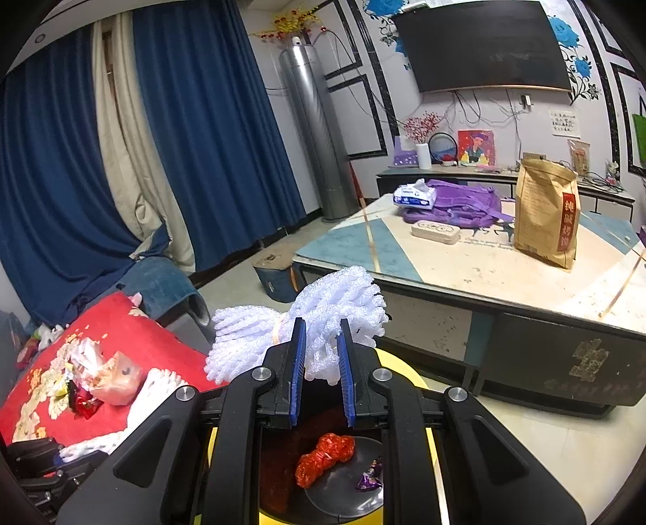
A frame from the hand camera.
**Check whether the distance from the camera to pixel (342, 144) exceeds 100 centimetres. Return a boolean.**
True

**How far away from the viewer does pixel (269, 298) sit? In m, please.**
1.484 metres

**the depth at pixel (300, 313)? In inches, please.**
5.5 inches

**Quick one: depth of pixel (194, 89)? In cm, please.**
140.5 centimetres

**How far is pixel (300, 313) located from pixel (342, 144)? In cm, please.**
229.8 centimetres

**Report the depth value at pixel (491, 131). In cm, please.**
127.3 centimetres

